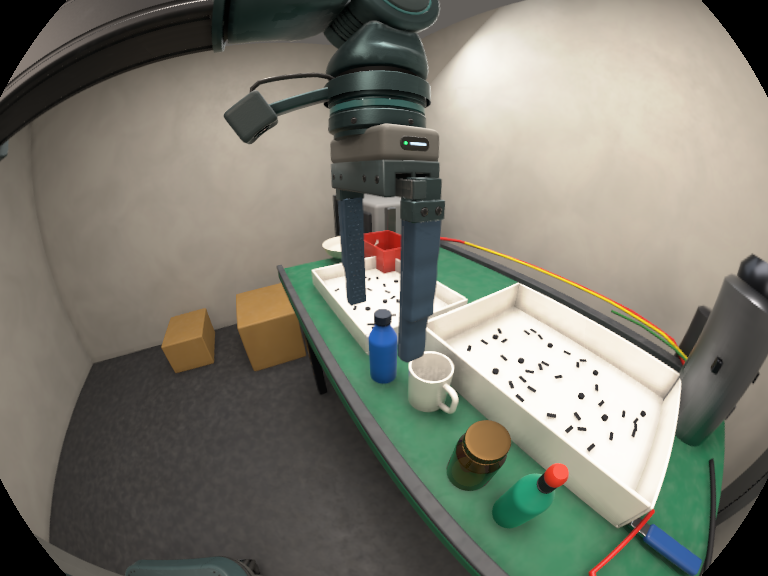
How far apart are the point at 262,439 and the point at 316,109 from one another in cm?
220.5

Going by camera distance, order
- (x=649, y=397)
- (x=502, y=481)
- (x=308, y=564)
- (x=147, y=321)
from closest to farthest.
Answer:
(x=502, y=481)
(x=649, y=397)
(x=308, y=564)
(x=147, y=321)

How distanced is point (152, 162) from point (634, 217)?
9.032 feet

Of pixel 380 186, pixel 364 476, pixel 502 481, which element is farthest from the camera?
pixel 364 476

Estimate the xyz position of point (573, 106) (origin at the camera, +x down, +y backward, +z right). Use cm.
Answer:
(-82.8, -74.2, 86.4)

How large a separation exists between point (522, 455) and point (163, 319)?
94.40 inches

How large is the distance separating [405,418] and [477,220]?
4.486 ft

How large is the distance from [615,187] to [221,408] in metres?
2.283

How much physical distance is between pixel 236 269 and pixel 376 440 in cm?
187.3

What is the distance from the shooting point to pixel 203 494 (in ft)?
2.307

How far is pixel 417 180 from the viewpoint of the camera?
11.7 cm

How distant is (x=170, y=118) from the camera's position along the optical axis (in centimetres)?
106.8

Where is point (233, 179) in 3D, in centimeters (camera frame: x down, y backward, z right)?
(-78.0, -152.7, -108.2)

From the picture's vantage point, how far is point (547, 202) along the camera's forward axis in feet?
3.465

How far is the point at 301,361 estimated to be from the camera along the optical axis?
160.1 centimetres

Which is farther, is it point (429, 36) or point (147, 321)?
point (147, 321)

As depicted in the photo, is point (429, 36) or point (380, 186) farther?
point (429, 36)

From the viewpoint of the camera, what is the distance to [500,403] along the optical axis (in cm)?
37.8

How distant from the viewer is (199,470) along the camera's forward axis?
31.84 inches

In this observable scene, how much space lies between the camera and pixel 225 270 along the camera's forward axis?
1752 millimetres

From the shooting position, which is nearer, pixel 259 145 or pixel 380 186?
pixel 380 186

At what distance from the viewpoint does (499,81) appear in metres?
1.007

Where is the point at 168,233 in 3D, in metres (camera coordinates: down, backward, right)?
(-0.398, -1.396, -1.574)
